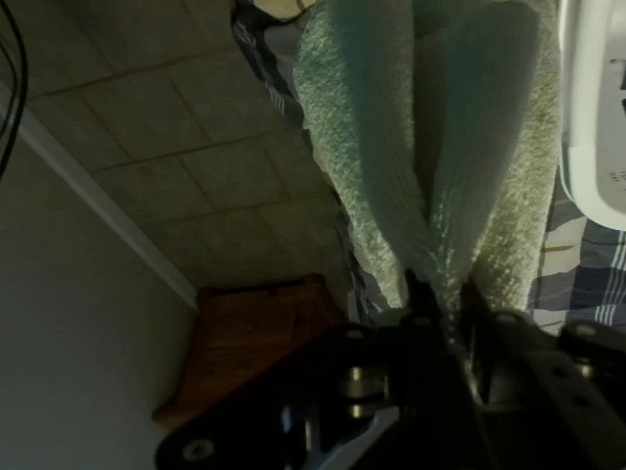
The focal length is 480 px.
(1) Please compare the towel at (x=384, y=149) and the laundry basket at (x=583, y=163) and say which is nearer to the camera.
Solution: the towel
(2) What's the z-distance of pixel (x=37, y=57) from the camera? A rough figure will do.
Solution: ~1.6 meters
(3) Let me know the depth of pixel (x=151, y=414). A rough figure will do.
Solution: ~2.1 meters
